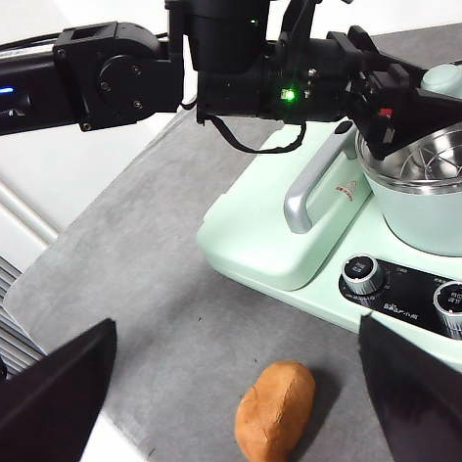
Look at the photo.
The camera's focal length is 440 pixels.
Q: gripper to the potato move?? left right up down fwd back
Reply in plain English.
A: 31 millimeters to the right, 212 millimeters down and 189 millimeters forward.
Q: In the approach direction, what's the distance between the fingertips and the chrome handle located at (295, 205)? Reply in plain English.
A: Something like 304 millimeters.
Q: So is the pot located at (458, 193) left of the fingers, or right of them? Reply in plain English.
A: The answer is right.
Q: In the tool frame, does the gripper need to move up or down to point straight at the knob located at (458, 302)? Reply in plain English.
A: Move down.
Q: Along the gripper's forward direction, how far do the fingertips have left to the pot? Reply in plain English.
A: 210 millimeters in the pointing direction.
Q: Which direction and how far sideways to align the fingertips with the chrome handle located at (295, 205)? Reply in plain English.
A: Something like 57 millimeters to the right.
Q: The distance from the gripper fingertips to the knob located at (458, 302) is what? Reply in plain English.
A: The gap is 271 millimeters.
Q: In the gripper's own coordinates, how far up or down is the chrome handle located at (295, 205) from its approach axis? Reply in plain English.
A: You'd move 64 millimeters down.
